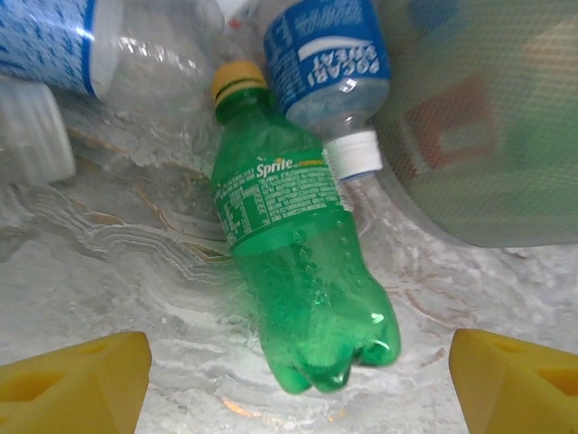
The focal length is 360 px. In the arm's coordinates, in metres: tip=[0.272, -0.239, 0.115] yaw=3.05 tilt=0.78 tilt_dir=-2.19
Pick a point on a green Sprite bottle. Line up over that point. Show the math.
Green Sprite bottle: at (298, 270)
Going straight down, the gripper lands at: (210, 321)
Gap right in the picture ≈ 0.023 m
Gap up in the picture ≈ 0.023 m
Picture right, in the arm's axes = (cos(yaw), sin(yaw)) = (cos(3.05), sin(3.05)) = (-0.996, 0.091)
Picture up, in the arm's axes = (-sin(yaw), cos(yaw)) = (-0.091, -0.996)
Move = gap right · picture right + gap up · picture up = 0.023 · (-0.996, 0.091) + 0.023 · (-0.091, -0.996) = (-0.025, -0.021) m
Target = tip + move = (0.272, -0.239) + (-0.025, -0.021) = (0.247, -0.260) m
Length of the move = √((-0.025)² + (-0.021)²) = 0.033 m
Lined up already (within 0.02 m)? 0.033 ≥ 0.02, so no
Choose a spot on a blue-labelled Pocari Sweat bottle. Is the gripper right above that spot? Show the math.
Blue-labelled Pocari Sweat bottle: at (329, 72)
Going straight down, the gripper lands at: (210, 321)
Gap right in the picture ≈ 0.039 m
Gap up in the picture ≈ 0.119 m
Picture right, in the arm's axes = (cos(yaw), sin(yaw)) = (cos(3.05), sin(3.05)) = (-0.996, 0.091)
Picture up, in the arm's axes = (-sin(yaw), cos(yaw)) = (-0.091, -0.996)
Move = gap right · picture right + gap up · picture up = 0.039 · (-0.996, 0.091) + 0.119 · (-0.091, -0.996) = (-0.050, -0.115) m
Target = tip + move = (0.272, -0.239) + (-0.050, -0.115) = (0.222, -0.354) m
Length of the move = √((-0.050)² + (-0.115)²) = 0.125 m
Lined up (within 0.02 m)? 0.125 ≥ 0.02, so no
